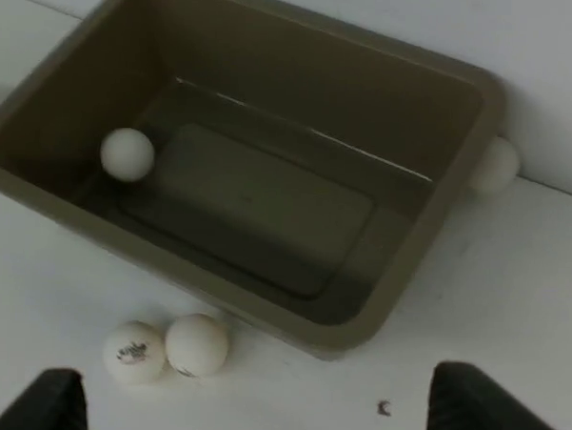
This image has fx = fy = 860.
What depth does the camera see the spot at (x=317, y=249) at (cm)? about 61.9 centimetres
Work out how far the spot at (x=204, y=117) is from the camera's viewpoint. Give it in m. about 0.701 metres
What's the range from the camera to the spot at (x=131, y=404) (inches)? about 22.3 inches
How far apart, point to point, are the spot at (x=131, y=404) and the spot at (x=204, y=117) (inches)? about 9.8 inches
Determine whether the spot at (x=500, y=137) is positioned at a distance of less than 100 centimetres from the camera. yes
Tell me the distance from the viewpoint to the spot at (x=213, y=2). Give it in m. about 0.637 metres
